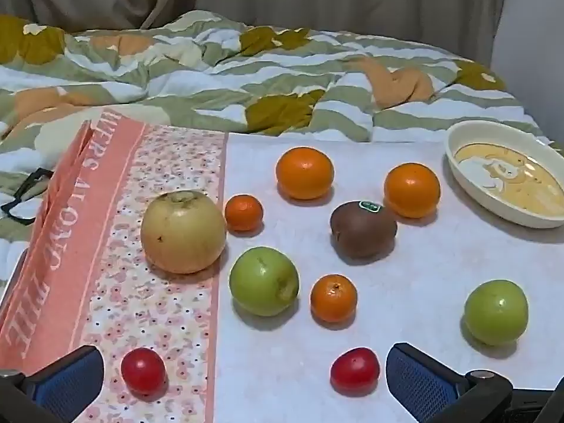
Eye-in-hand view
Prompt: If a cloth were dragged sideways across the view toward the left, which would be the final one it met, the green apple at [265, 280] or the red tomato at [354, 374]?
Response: the green apple

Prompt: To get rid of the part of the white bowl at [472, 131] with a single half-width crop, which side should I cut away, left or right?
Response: right

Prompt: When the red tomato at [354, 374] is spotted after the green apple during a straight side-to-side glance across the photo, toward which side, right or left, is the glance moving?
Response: right

